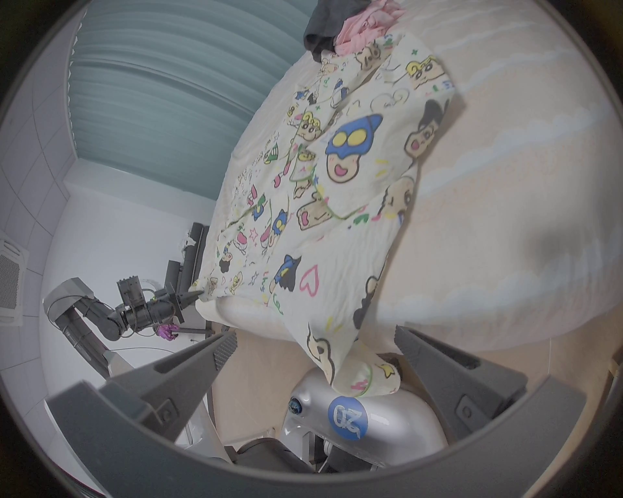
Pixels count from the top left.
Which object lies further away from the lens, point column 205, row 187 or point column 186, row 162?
point column 205, row 187
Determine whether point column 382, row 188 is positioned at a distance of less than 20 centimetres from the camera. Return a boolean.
true
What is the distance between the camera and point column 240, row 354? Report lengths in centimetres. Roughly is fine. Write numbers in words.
one hundred twenty-three centimetres
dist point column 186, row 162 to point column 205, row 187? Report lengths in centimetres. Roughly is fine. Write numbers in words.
forty-eight centimetres
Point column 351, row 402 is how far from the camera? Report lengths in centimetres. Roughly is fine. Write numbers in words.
twenty-five centimetres
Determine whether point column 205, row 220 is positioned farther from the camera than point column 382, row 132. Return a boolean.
true
